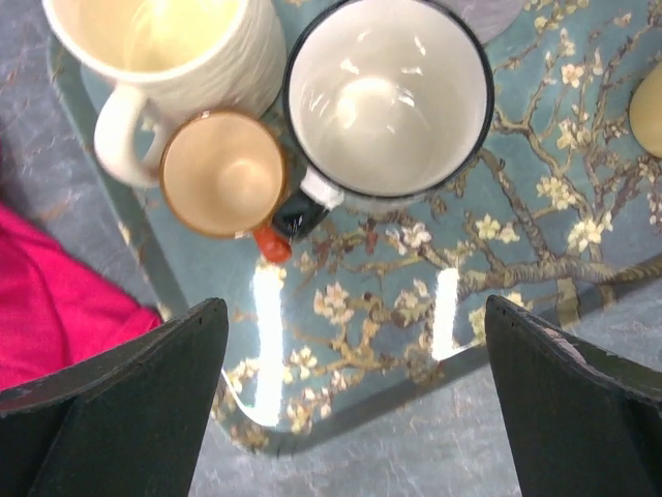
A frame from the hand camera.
How distant is the small orange cup at (222,173) from the gripper fingertips?
[A] 33.8 cm
[B] 73.2 cm
[C] 15.6 cm
[D] 158.4 cm
[C]
hmm, the cream cup at (162,41)... left of my hand or right?
[A] left
[B] right
[A]
Determine the left-right offset of the black-rimmed white cup at (388,98) from the fingertips.
[A] 2.1 cm left
[B] 2.1 cm right
[B]
How far does the TCP still need to travel forward to reach the level of the cream cup at (162,41)?
[A] 9.3 cm
[B] 18.7 cm
[B]
how far is the black-rimmed white cup at (388,98) in front of gripper along the direction its pointing
[A] 24.8 cm
[B] 16.8 cm
[B]
